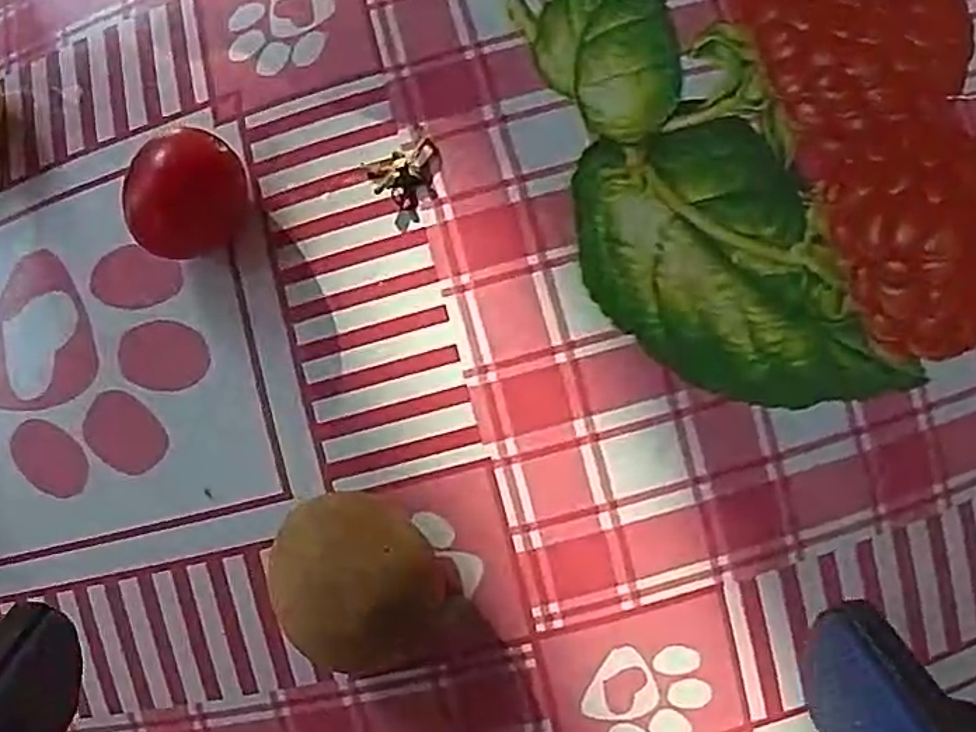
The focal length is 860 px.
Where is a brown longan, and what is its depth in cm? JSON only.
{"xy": [362, 585], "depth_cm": 11.1}
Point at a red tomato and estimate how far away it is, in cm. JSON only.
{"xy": [185, 192], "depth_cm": 12.1}
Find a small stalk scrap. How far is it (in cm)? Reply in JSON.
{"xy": [408, 173], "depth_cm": 13.0}
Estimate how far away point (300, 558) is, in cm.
11.3
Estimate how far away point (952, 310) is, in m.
0.120
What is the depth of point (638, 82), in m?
0.129
